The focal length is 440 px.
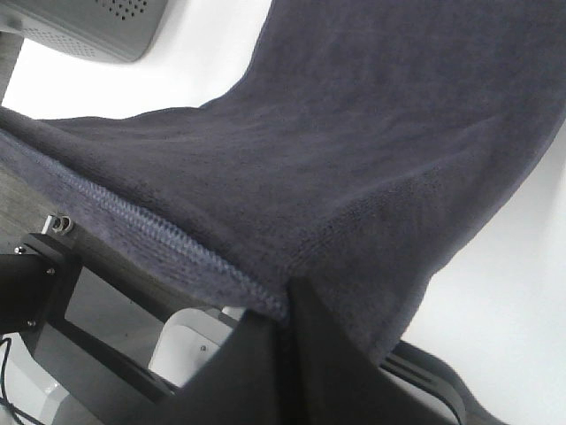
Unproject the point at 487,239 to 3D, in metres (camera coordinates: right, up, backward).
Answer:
(0.182, -0.038, -0.396)

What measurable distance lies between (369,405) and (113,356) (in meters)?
0.572

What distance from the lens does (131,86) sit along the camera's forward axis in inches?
23.55

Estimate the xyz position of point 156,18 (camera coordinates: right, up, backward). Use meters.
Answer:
(-0.172, 0.242, -0.604)

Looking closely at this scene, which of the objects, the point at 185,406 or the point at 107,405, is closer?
the point at 185,406

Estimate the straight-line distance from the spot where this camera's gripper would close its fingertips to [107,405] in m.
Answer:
0.519

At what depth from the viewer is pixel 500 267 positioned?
389 mm

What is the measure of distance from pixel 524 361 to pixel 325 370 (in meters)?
0.371

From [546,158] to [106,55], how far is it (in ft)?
1.690

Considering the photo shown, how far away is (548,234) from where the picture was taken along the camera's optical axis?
1.239 ft

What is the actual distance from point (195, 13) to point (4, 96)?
0.360 m

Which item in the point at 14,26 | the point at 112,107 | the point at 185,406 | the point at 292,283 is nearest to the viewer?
the point at 185,406

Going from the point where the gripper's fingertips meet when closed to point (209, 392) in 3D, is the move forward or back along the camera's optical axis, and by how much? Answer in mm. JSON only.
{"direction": "back", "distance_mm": 52}

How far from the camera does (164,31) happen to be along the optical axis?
0.587m

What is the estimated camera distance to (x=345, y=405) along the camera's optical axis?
65mm

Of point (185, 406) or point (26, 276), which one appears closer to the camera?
point (185, 406)

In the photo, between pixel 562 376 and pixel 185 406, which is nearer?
pixel 185 406

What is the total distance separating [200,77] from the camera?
1.814 feet

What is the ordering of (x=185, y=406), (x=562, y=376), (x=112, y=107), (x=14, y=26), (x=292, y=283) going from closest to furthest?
(x=185, y=406) → (x=292, y=283) → (x=562, y=376) → (x=14, y=26) → (x=112, y=107)

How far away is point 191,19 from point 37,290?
0.400m

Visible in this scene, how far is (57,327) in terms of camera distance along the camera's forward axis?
1.936ft

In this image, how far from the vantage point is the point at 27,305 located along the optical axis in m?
0.563

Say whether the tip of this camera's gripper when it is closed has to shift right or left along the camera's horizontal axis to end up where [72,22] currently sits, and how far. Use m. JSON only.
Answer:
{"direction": "left", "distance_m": 0.238}

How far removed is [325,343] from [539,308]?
36.1 cm

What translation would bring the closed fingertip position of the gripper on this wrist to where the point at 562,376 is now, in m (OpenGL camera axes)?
(0.225, -0.114, -0.240)

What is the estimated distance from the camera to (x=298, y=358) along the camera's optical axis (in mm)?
85

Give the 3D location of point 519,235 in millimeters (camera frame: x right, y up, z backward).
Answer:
(205, -33, -387)
